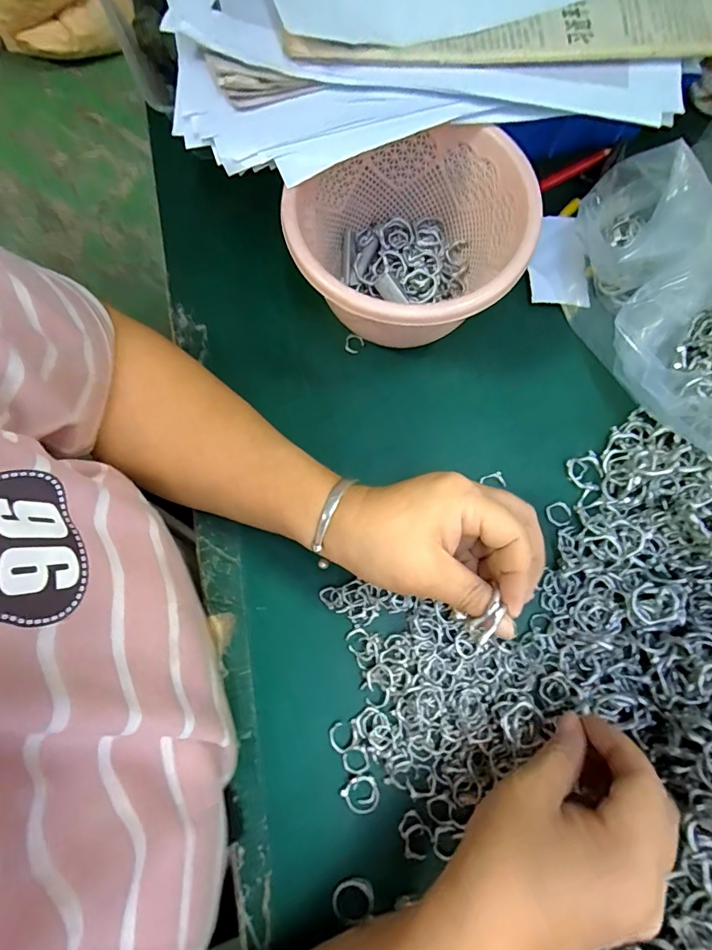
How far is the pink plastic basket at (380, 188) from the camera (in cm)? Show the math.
Edge pixels: (306, 280), (536, 177)
Physical size ~ 17.0 cm
Apparent size = sqrt((536 - 306)**2 + (280 - 177)**2) = 252 px
Focal length ~ 450 px
Depth = focal length * physical size / apparent size = 450 * 17.0 / 252 = 30.4 cm
